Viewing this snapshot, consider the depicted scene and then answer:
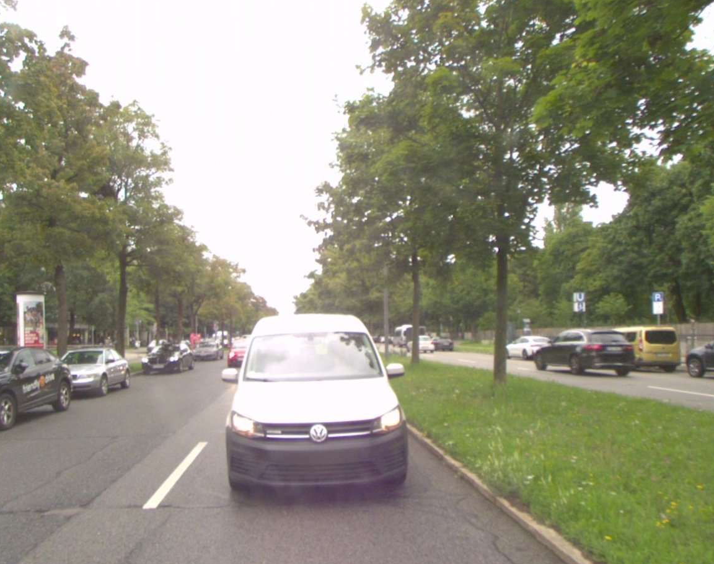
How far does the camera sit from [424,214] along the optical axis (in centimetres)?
1280

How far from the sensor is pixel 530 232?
1272cm

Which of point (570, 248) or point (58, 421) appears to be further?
point (570, 248)

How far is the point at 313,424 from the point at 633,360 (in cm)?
1635

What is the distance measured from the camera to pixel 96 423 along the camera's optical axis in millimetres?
10959

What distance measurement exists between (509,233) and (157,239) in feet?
59.9

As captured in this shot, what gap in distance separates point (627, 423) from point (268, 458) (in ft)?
20.9

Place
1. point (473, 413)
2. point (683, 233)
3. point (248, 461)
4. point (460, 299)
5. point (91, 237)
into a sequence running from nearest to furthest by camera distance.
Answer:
1. point (248, 461)
2. point (473, 413)
3. point (91, 237)
4. point (683, 233)
5. point (460, 299)

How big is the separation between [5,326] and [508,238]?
68.3m

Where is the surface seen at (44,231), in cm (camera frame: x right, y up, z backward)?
(-1085, 173, -1865)

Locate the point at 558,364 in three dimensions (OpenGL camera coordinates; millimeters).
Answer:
(7394, -3184, -22020)

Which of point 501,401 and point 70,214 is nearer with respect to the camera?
point 501,401

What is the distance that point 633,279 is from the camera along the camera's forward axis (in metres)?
61.5

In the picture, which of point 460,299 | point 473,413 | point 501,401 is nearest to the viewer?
point 473,413

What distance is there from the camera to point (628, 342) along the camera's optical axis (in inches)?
744

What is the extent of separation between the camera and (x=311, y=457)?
4670 millimetres

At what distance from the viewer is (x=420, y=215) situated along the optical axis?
1286 cm

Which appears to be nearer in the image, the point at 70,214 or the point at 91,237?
the point at 91,237

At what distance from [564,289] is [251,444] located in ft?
261

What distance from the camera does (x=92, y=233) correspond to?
67.1 ft

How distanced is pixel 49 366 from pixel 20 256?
25.5ft

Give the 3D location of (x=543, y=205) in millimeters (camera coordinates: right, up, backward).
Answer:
(3499, 1419, -11592)

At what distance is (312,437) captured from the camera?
4829 millimetres
